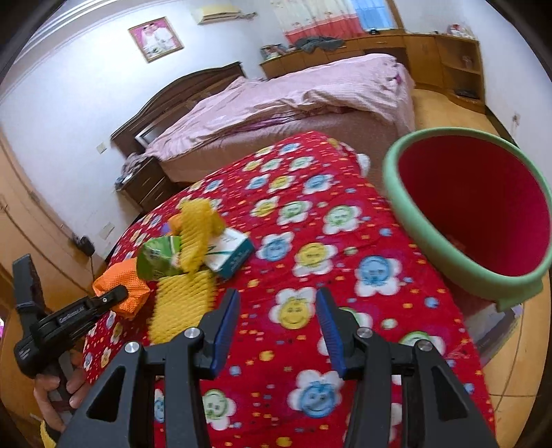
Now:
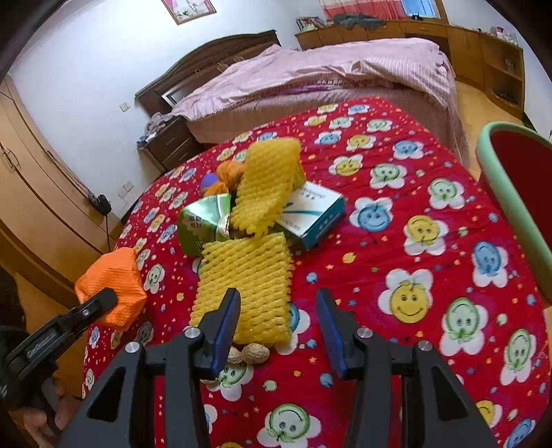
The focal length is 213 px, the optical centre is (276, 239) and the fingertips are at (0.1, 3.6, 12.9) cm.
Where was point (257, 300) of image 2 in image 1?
[188, 316]
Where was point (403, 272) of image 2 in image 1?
[291, 291]
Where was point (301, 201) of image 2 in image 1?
[220, 244]
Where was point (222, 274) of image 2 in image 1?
[170, 299]
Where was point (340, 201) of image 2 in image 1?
[246, 241]
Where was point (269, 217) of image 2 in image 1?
[197, 259]
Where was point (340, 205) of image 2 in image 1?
[247, 244]
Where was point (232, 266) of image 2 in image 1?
[176, 293]
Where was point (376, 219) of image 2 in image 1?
[277, 250]
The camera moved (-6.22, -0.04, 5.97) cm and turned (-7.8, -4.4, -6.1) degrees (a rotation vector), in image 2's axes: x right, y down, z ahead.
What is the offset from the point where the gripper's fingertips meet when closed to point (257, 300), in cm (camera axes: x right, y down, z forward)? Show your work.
In image 1: (188, 316)
Lens distortion: too large to triangulate
Estimated depth ≈ 13.3 cm
Right of the camera ≈ -1.3 cm
Down from the camera ≈ 4.0 cm
From the fingertips = (right, down, depth) - fingertips = (-1.3, 4.0, 13.3) - (0.1, 3.6, 12.9) = (-1.4, 0.4, 0.4) cm
If I closed now, would that point be between the fingertips? yes
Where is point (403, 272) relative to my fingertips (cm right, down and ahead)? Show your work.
In image 1: (291, 291)
Lens distortion: too large to triangulate
Estimated depth ≈ 12.3 cm
Right of the camera ≈ 8.5 cm
Down from the camera ≈ 2.2 cm
From the fingertips = (right, down, depth) - fingertips = (8.5, 2.2, 12.3) - (0.1, 3.6, 12.9) = (8.4, -1.4, -0.6) cm
If I closed now, would that point be between the fingertips? no
